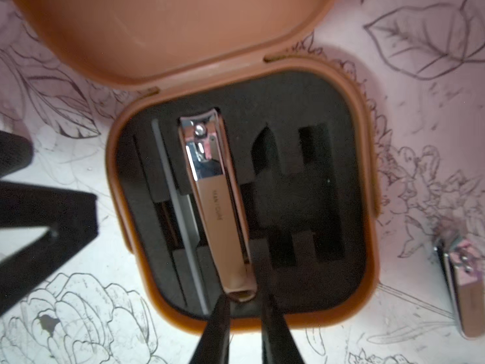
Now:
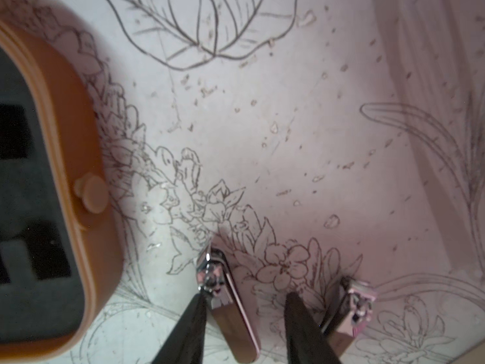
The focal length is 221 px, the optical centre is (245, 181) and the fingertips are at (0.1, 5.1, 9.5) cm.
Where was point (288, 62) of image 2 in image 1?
out of view
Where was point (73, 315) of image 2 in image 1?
[349, 291]
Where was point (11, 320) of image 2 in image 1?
[294, 296]
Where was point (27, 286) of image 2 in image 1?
[310, 268]
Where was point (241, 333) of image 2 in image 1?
[479, 308]
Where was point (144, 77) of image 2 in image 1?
[395, 90]
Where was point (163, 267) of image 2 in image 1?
[395, 251]
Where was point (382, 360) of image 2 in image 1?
out of view
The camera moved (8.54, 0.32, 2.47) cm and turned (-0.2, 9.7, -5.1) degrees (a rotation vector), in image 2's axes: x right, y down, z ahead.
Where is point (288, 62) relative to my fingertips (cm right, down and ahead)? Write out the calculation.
Match in image 1: out of view, so can't triangulate
Depth by eye ≈ 7.8 cm
Right of the camera ≈ 1.5 cm
Down from the camera ≈ -3.9 cm
From the fingertips = (right, down, depth) - fingertips = (1.5, -3.9, 7.8) - (0.1, 5.1, 9.5) = (1.4, -9.0, -1.7) cm
Is that point where the fingertips would close? no
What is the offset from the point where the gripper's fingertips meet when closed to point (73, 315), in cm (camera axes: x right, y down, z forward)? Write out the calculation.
Match in image 1: (349, 291)
Lens distortion: small
Without the rotation = (349, 291) rotated by (0.2, -9.7, 5.1) degrees = (297, 290)
Shift in x = 297 - 73 = 224 px
Pixels from centre = 297 - 245 = 52 px
Depth = (focal length * move right - pixels from centre * move ahead) / shift = (221 * 8.54 - 52 * 2.47) / 224 = (1887.34 - 128.44) / 224 = 1758.9 / 224 = 7.9 cm
Right of the camera ≈ -6.1 cm
Down from the camera ≈ 4.5 cm
From the fingertips = (right, down, depth) - fingertips = (-6.1, 4.5, 7.9) - (0.1, 5.1, 9.5) = (-6.2, -0.6, -1.6) cm
Is that point where the fingertips would close? no
